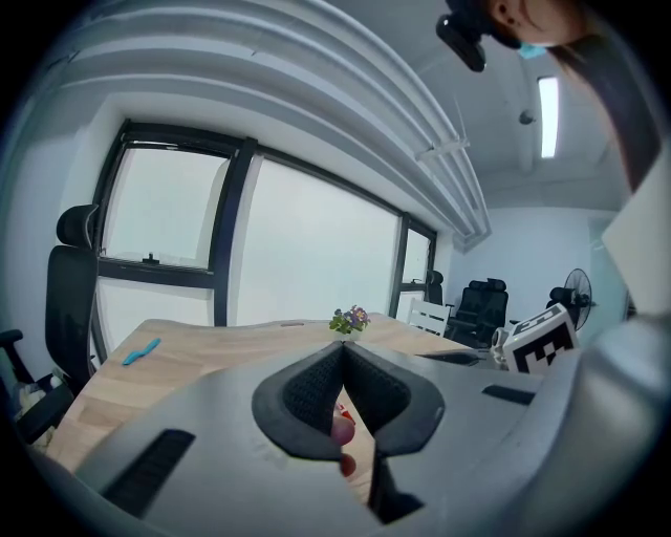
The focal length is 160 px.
**Question:** Looking at this photo, is the point at <287, 296> farther from the camera than the point at <217, 356>? Return a boolean.
**Answer:** True

**Question:** How far does the camera sit from the point at <474, 252>?
**Answer:** Approximately 247.8 cm.

**Question:** Range to the point at <300, 267>?
**Answer:** Around 114.8 cm.

**Question:** Could you estimate how far the point at <398, 341> is from the camera?
**Answer:** I'd say 70.6 cm.

**Question:** Could you work out the distance between the point at <217, 356> and the point at <474, 252>?
**Answer:** They're about 367.8 cm apart.

**Question:** Okay, how far behind the point at <454, 347> does the point at <328, 180> sit?
**Answer:** The gap is 51.8 cm.

**Question:** how far away is the point at <454, 347> from the point at <287, 296>
**Answer:** It's about 108.2 cm.

